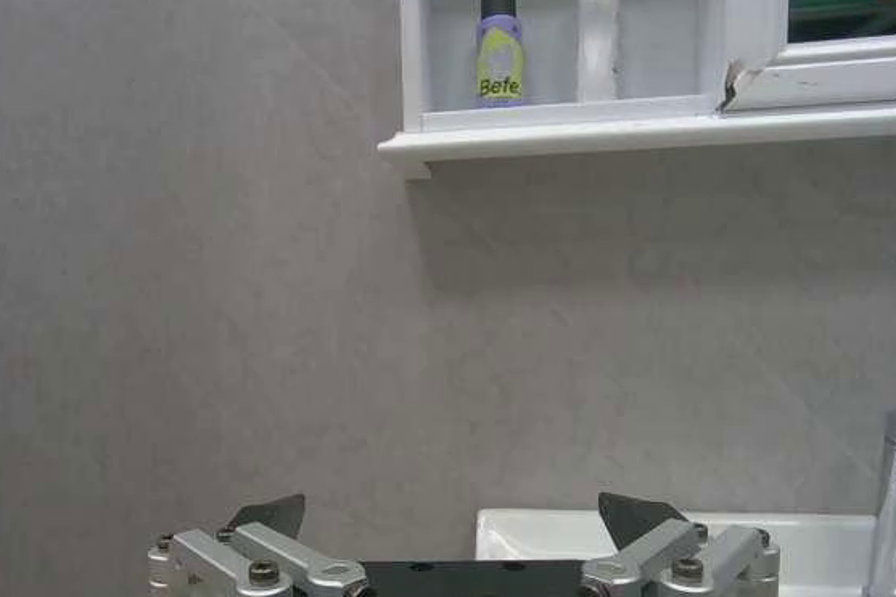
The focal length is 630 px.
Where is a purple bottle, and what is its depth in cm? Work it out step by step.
Position in the image: (502, 55)
Endpoints: (478, 46), (521, 46)
Span in the image = 521 - 478 = 43 px
Actual span ~ 4.1 cm
Distance = focal length * actual span / span in the image = 630 * 4.1 / 43 = 60.1 cm
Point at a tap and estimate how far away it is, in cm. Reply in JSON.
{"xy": [891, 594], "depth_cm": 58.0}
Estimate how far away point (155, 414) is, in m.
0.756
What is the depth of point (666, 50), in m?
0.631
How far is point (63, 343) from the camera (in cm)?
76.2
